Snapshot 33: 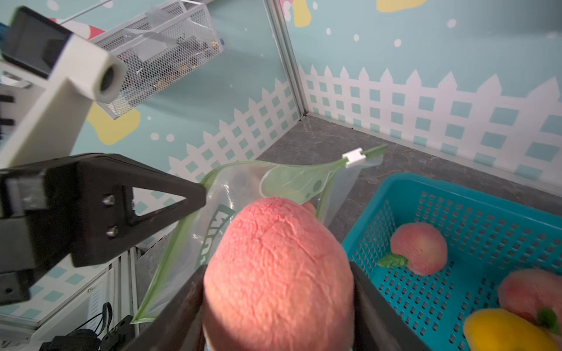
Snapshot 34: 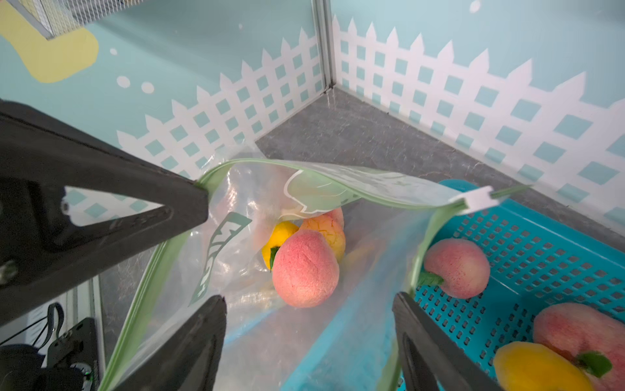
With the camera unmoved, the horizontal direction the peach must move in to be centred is left.
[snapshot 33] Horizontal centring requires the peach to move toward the left.
